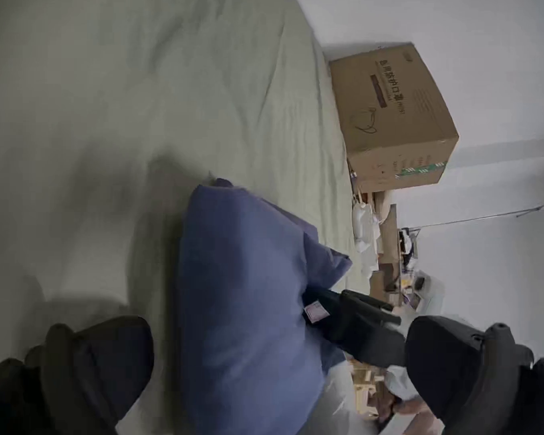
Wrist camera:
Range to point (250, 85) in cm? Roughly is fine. 22 cm
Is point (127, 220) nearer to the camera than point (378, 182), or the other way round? Point (127, 220)
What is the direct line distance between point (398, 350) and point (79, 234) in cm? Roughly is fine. 24 cm
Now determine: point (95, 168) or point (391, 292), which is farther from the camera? Point (391, 292)
